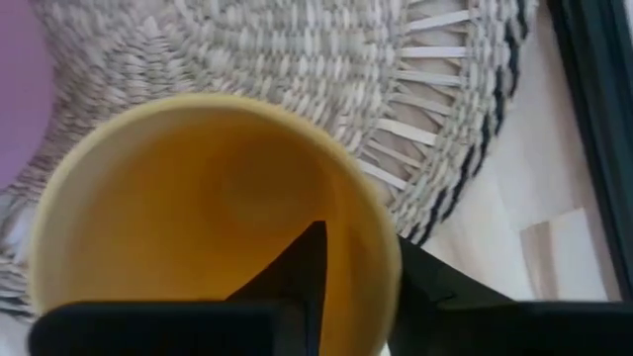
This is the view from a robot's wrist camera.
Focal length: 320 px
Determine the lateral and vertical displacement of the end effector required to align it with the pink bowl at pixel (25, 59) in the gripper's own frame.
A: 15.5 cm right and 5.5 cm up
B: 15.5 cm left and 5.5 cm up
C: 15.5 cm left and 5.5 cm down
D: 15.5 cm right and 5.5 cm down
B
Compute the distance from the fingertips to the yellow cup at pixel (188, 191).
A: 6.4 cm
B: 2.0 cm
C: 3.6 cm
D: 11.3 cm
A
